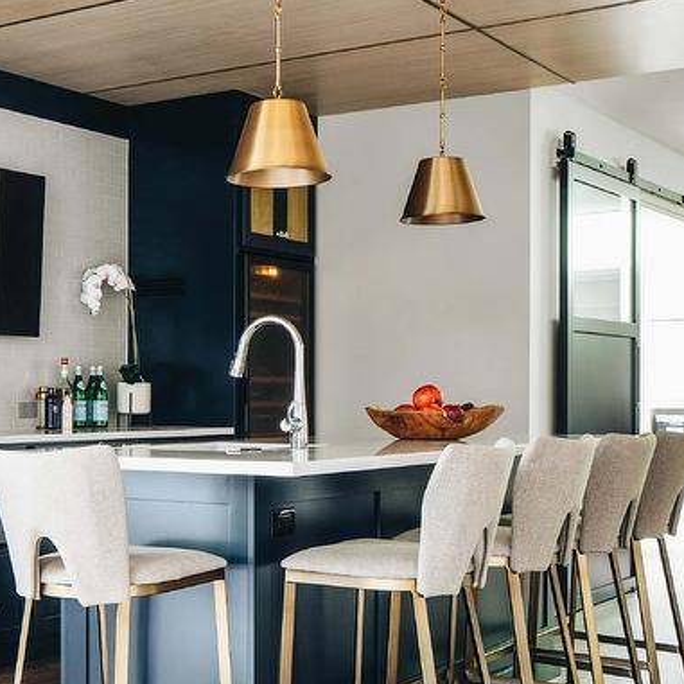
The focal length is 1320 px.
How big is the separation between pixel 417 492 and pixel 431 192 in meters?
1.09

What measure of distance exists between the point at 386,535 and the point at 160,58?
257 centimetres

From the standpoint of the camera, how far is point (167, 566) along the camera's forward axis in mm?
3197

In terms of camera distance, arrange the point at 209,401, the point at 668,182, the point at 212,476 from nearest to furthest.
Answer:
the point at 212,476 < the point at 209,401 < the point at 668,182

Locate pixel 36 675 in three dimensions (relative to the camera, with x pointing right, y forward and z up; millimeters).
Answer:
(-1158, 4958, -1269)

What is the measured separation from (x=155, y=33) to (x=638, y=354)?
147 inches

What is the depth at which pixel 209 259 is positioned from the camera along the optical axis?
638 cm

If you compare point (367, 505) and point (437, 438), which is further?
point (437, 438)

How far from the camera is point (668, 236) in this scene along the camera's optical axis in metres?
10.2

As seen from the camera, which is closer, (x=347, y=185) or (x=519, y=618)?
(x=519, y=618)

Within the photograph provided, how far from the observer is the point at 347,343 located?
7.12 meters

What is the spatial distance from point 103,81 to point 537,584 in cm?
301

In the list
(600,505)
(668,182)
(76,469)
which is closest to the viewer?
(76,469)

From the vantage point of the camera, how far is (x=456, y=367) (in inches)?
267

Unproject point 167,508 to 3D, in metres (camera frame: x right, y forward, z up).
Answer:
(-0.49, 3.67, -0.47)

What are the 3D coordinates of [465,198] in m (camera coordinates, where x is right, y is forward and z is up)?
(0.44, 4.73, 0.51)

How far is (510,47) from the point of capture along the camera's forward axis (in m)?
5.67

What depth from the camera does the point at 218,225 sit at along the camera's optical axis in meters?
6.36

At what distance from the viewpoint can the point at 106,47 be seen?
5.49m

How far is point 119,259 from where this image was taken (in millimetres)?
6601

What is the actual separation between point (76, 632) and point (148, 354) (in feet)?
9.52

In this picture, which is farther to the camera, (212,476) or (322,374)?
(322,374)

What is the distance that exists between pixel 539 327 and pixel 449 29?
1.84m
